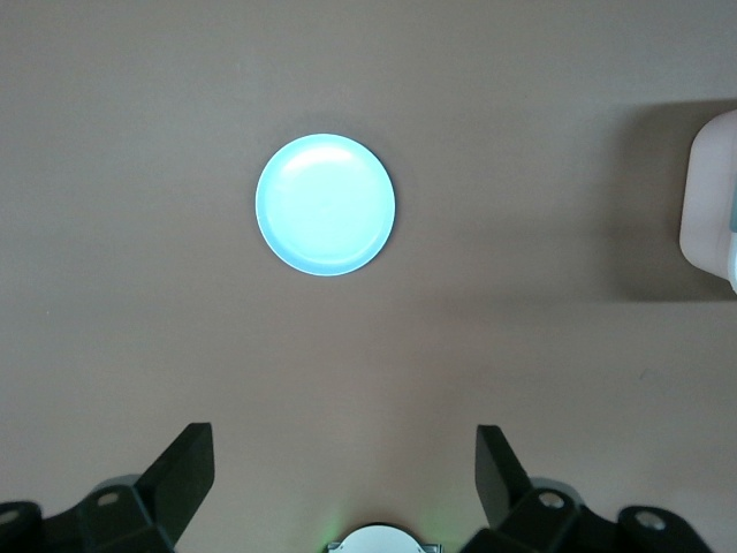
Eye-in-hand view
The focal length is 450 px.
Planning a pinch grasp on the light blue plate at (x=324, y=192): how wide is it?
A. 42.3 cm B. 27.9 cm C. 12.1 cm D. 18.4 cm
D.
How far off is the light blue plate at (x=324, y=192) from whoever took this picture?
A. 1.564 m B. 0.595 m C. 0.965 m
B.
